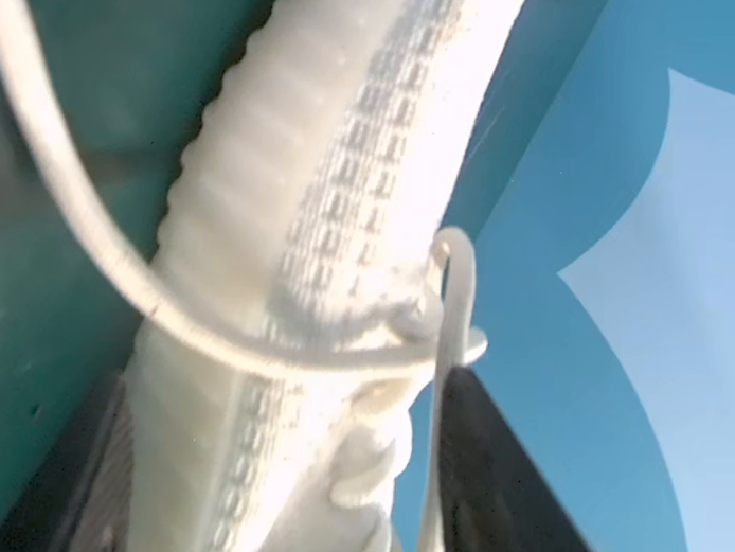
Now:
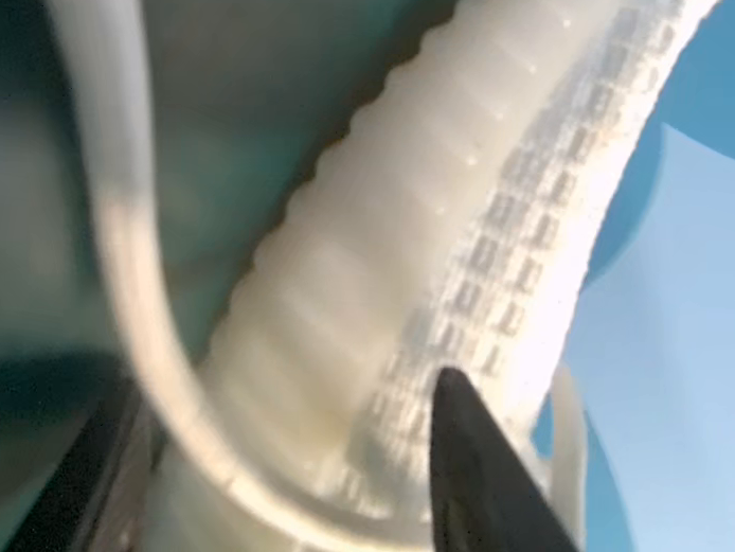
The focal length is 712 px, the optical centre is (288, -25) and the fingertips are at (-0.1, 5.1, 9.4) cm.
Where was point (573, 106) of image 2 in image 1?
[422, 10]
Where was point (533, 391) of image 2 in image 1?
[414, 244]
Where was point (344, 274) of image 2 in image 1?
[245, 160]
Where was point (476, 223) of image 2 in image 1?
[351, 111]
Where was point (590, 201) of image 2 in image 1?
[447, 87]
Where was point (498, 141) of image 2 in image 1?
[362, 43]
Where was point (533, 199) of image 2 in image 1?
[394, 87]
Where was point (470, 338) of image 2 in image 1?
[354, 202]
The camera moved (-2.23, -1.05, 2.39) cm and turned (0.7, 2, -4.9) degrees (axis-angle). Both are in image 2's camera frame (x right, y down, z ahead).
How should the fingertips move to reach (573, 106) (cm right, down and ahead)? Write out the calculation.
In image 1: (422, 10)
Lens distortion: small
Corrected for the turn = (422, 10) rotated by (-0.7, -2, 4.9) degrees = (393, 29)
Parallax in x = 393 - 573 = -180 px
Pixels from centre = 393 - 288 = 105 px
Depth = (focal length * move right - pixels from centre * move ahead) / parallax = (712 * (-2.23) - 105 * 2.39) / (-180) = (-1587.76 - 250.95) / (-180) = -1838.71 / (-180) = 10.2 cm
Right of the camera ≈ 4.1 cm
Down from the camera ≈ 1.7 cm
Offset = (right, down, depth) - fingertips = (4.1, 1.7, 10.2) - (-0.1, 5.1, 9.4) = (4.2, -3.4, 0.8) cm
Is that point where the fingertips would close? no
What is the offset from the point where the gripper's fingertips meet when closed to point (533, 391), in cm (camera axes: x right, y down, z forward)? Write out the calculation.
In image 1: (414, 244)
Lens distortion: small
Corrected for the turn = (414, 244) rotated by (-0.7, -2, 4.9) degrees = (365, 261)
Parallax in x = 365 - 533 = -168 px
Pixels from centre = 365 - 288 = 77 px
Depth = (focal length * move right - pixels from centre * move ahead) / parallax = (712 * (-2.23) - 77 * 2.39) / (-168) = (-1587.76 - 184.03) / (-168) = -1771.79 / (-168) = 10.5 cm
Right of the camera ≈ 3.6 cm
Down from the camera ≈ 5.7 cm
Offset = (right, down, depth) - fingertips = (3.6, 5.7, 10.5) - (-0.1, 5.1, 9.4) = (3.7, 0.6, 1.1) cm
Is that point where the fingertips would close? maybe
